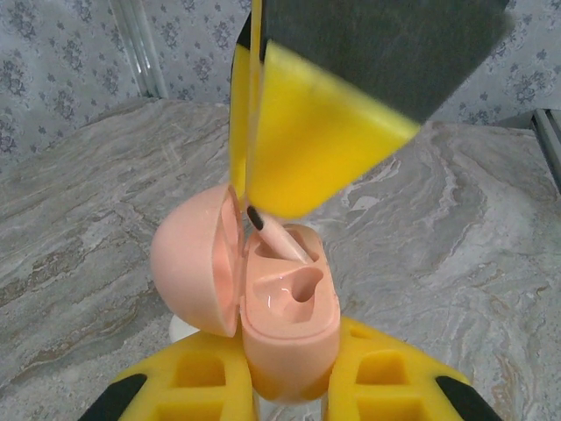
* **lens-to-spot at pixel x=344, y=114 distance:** 6.8 cm.
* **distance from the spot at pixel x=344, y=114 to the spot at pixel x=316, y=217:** 30.2 cm.
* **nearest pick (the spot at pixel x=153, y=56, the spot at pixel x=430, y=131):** The spot at pixel x=430, y=131.
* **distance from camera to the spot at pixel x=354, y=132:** 7.0 cm.
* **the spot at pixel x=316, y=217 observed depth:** 36.8 cm.
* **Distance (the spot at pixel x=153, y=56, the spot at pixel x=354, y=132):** 76.8 cm.
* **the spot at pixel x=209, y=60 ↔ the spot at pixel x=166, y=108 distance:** 13.9 cm.
